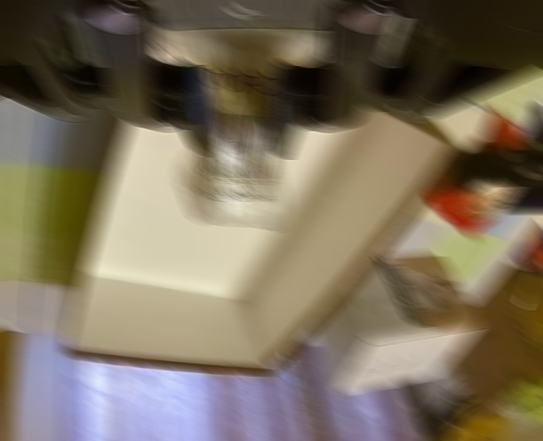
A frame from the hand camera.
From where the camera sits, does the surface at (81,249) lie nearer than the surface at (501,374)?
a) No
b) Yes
b)
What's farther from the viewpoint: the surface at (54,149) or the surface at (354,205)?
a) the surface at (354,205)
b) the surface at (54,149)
a)
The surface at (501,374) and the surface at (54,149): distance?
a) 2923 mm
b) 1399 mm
b)
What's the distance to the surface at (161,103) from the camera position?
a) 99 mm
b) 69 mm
a)
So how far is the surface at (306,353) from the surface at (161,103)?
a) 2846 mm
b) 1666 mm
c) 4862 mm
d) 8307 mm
b)
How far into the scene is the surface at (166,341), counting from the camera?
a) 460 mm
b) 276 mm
a)
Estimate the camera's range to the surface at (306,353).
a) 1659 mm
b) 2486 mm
a)
